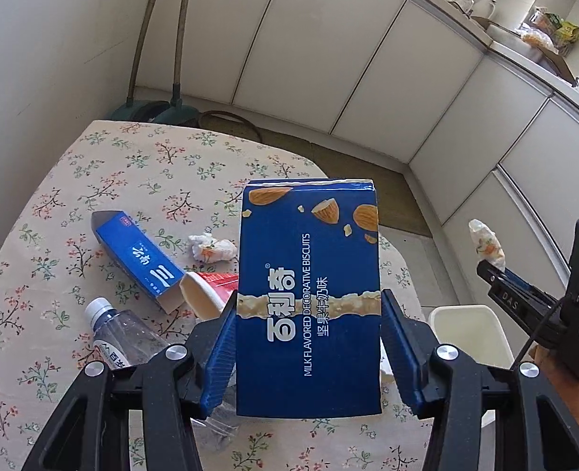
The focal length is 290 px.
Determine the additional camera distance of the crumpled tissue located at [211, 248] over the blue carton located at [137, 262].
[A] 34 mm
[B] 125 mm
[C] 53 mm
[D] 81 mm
[D] 81 mm
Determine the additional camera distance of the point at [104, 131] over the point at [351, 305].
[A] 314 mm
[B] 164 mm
[A] 314 mm
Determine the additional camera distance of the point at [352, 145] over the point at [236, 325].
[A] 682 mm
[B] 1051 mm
[B] 1051 mm
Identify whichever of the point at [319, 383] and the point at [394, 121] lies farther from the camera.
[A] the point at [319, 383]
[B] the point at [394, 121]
[B] the point at [394, 121]
